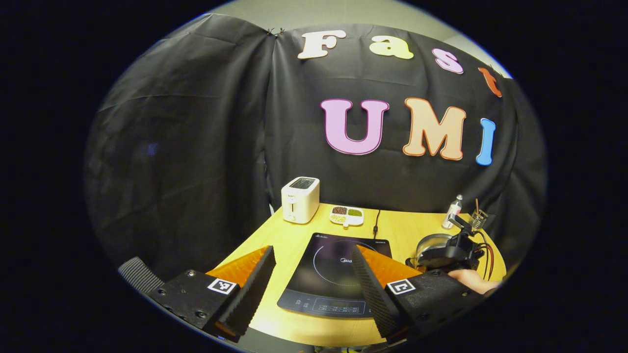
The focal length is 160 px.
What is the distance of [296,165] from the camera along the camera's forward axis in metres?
0.836

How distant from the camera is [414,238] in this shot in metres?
0.493

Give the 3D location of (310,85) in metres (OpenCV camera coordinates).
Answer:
(-0.017, -0.546, 0.666)

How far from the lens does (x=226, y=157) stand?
24.57 inches

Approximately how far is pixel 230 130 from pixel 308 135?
386 mm

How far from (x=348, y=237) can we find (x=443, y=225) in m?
0.480

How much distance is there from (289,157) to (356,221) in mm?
508

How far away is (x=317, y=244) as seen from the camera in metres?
0.467

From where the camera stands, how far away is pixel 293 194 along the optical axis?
628 mm

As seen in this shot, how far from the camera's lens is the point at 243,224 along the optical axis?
80.7cm

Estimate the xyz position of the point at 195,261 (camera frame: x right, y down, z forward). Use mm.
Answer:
(-551, 430, 468)

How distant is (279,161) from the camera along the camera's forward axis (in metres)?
0.859

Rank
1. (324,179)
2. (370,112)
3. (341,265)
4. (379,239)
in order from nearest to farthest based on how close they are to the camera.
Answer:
1. (341,265)
2. (379,239)
3. (370,112)
4. (324,179)

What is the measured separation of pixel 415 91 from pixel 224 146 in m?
0.904

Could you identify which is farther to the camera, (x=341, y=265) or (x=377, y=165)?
(x=377, y=165)

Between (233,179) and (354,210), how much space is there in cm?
62.4

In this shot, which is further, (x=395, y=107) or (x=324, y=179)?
(x=324, y=179)

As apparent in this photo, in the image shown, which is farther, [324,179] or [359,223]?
[324,179]

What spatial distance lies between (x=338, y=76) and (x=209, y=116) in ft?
2.021

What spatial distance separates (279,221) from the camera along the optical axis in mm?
653

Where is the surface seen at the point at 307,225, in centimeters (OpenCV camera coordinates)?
(-2.6, 21.9, 63.1)

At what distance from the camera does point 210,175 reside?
0.555 metres

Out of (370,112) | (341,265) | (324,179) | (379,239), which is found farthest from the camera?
(324,179)
